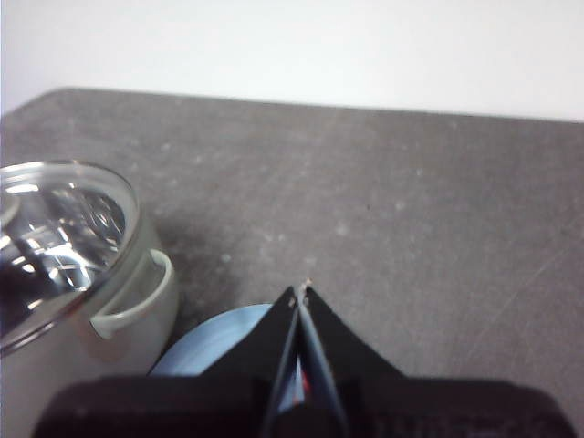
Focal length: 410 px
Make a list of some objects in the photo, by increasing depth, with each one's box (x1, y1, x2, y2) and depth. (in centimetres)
white pot with glass lid: [0, 162, 178, 438], 28.4 cm
blue plate: [151, 304, 271, 376], 38.3 cm

